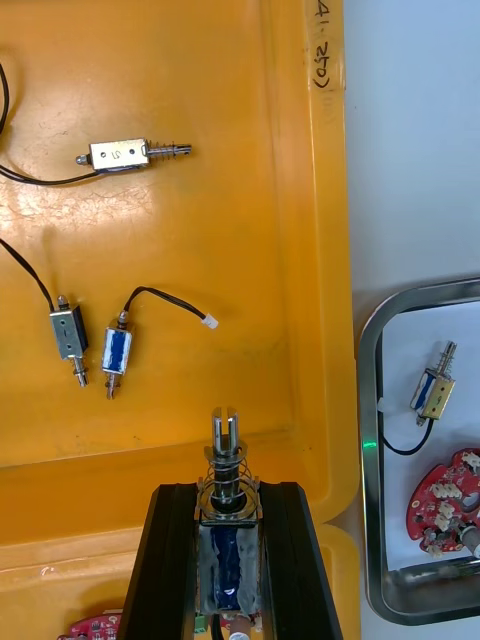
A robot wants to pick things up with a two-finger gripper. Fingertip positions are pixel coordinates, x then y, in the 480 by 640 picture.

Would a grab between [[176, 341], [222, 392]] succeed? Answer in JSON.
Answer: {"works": false, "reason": "misses"}

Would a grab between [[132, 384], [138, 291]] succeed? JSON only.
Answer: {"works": false, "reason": "finger_hits_object"}

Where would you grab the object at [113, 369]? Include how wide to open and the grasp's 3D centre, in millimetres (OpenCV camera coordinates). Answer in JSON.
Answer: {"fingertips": [[145, 263], [151, 357]], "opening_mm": 58, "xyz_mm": [-49, 1, 237]}

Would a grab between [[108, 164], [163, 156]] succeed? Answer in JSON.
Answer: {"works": false, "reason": "too_narrow"}

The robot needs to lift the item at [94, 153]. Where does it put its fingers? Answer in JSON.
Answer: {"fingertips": [[122, 121], [138, 190]]}

